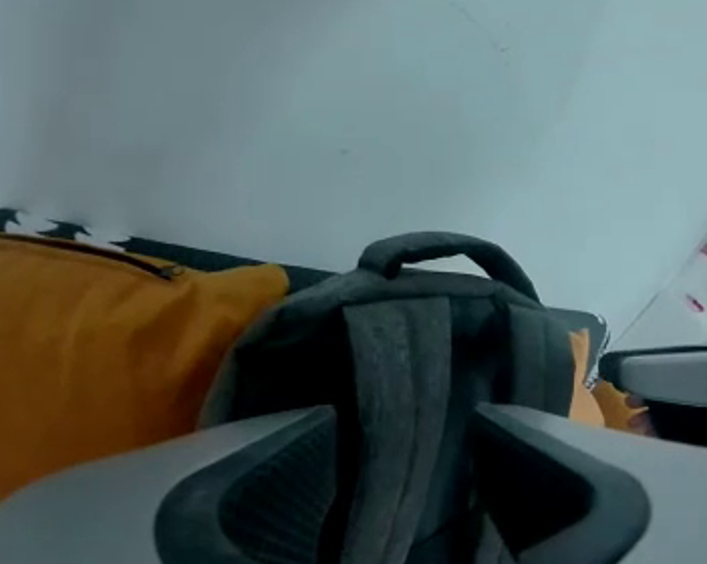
1. Is the spot at pixel (174,97) less than 500 mm away from where the picture was taken? True or false?
true
2. How far does the camera sit from the spot at pixel (347,148)?
The depth is 407 mm.
3. Looking at this photo, what's the depth of the spot at pixel (329,218)?
467 mm.
4. How far back from the lens is the spot at pixel (554,83)?
395 mm from the camera.
